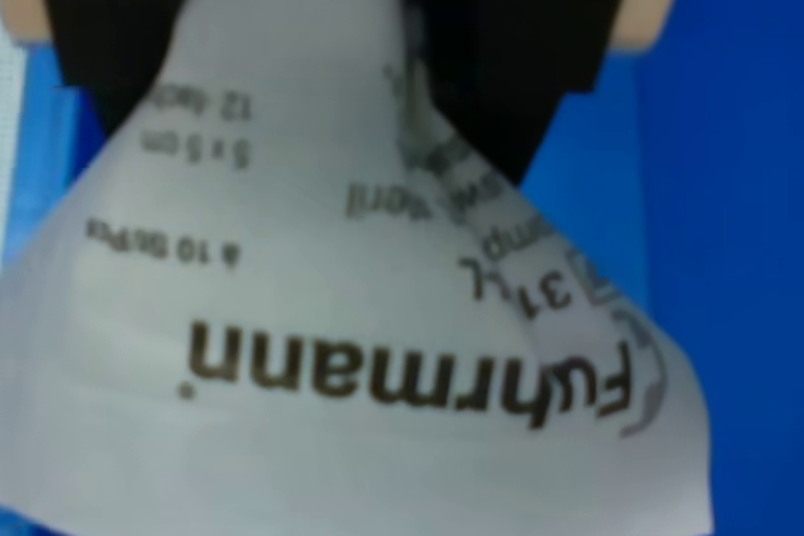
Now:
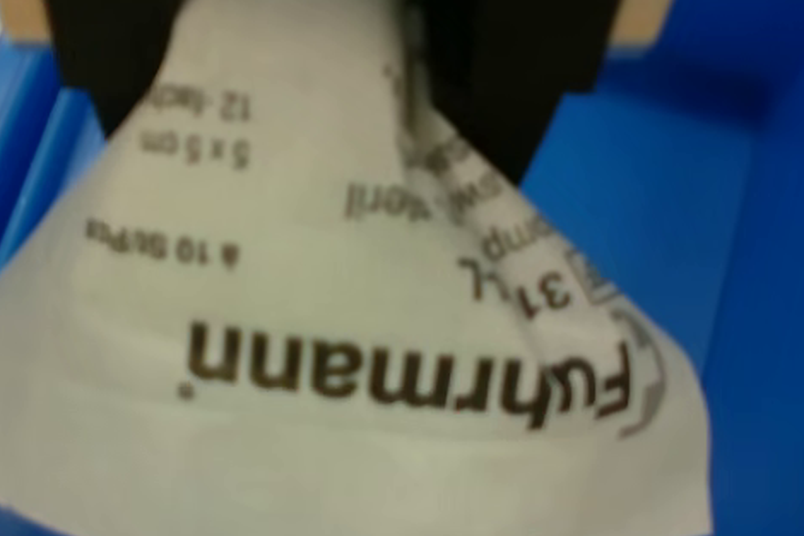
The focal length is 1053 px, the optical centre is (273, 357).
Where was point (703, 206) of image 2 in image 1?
[605, 95]
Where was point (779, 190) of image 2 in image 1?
[674, 63]
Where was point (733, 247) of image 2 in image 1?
[640, 124]
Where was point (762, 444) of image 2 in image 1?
[733, 277]
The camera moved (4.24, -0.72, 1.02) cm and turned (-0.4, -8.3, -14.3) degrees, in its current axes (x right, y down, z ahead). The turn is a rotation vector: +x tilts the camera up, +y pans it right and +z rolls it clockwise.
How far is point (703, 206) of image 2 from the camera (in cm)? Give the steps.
In image 1: (605, 95)
Lens distortion: small
Corrected for the turn = (605, 95) rotated by (0.4, 8.3, 14.3) degrees = (842, 186)
Shift in x = 842 − 703 = 139 px
Pixels from centre = 842 − 273 = 569 px
Depth = (focal length × move right − pixels from centre × move ahead) / shift = (1053 × 4.24 − 569 × 1.02) / 139 = (4464.72 − 580.38) / 139 = 3884.34 / 139 = 27.9 cm
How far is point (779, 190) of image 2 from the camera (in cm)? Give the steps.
In image 1: (674, 63)
Lens distortion: small
Corrected for the turn = (674, 63) rotated by (0.4, 8.3, 14.3) degrees = (928, 169)
Shift in x = 928 − 779 = 149 px
Pixels from centre = 928 − 273 = 655 px
Depth = (focal length × move right − pixels from centre × move ahead) / shift = (1053 × 4.24 − 655 × 1.02) / 149 = (4464.72 − 668.1) / 149 = 3796.62 / 149 = 25.5 cm
